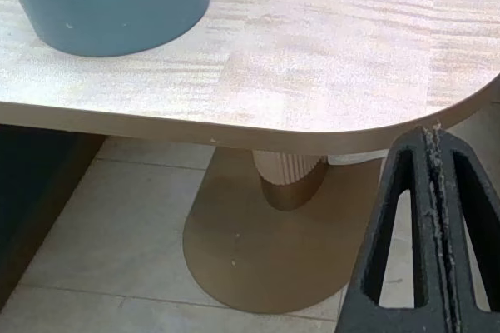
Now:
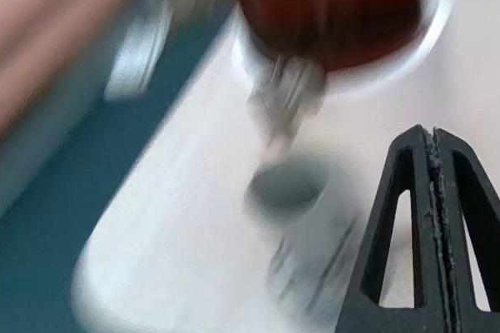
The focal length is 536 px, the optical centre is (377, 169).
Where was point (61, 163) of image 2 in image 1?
out of view
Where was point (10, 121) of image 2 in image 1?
out of view
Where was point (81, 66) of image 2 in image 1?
out of view
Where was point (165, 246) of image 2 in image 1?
out of view
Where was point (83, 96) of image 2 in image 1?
out of view
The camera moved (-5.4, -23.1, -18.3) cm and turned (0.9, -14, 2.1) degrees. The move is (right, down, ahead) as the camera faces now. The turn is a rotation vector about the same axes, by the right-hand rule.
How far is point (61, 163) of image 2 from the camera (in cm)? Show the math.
In image 1: out of view, so can't triangulate
Estimated depth ≈ 133.0 cm
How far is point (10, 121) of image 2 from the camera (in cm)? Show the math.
In image 1: out of view, so can't triangulate
Estimated depth ≈ 118.7 cm
